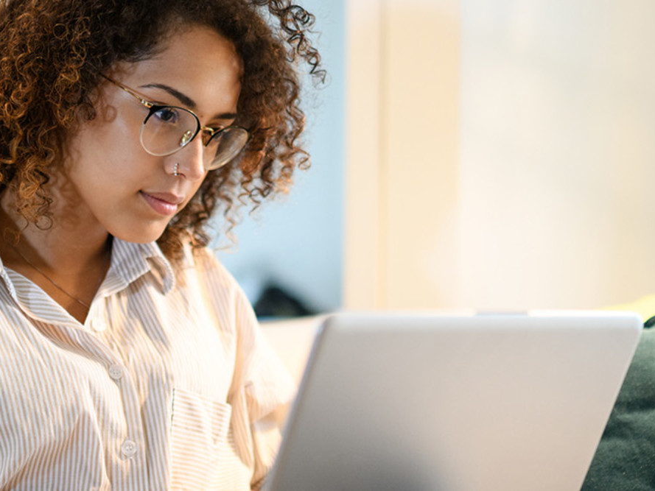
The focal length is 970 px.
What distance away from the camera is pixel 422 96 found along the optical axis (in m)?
2.48

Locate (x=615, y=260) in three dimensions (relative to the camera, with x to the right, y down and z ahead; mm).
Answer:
(765, 39, 2639)

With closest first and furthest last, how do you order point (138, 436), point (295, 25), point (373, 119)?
point (138, 436) < point (295, 25) < point (373, 119)

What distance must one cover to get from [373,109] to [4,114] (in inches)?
61.0

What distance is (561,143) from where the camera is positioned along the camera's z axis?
258 centimetres

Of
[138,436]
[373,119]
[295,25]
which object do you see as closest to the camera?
[138,436]

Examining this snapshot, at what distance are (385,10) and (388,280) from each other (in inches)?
27.2

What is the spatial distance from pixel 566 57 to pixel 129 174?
70.2 inches

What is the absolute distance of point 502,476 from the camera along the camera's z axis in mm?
891

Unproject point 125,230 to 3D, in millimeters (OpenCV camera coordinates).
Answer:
(-227, -17, 1080)

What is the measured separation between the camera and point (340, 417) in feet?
2.55

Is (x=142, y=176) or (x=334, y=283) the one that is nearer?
(x=142, y=176)

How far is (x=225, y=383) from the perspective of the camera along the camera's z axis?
1.20 meters

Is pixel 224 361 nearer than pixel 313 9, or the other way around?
pixel 224 361

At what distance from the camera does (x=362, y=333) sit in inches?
29.1

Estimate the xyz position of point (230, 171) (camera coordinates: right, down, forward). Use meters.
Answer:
(-0.14, -0.10, 1.35)

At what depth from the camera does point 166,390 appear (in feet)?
3.53

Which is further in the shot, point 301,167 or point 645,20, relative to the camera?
point 645,20

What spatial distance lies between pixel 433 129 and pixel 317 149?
1.26 ft

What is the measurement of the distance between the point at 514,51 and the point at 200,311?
1.60 m

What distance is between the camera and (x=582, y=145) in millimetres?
2588

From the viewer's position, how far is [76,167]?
3.59ft

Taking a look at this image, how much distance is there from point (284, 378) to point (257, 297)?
141cm
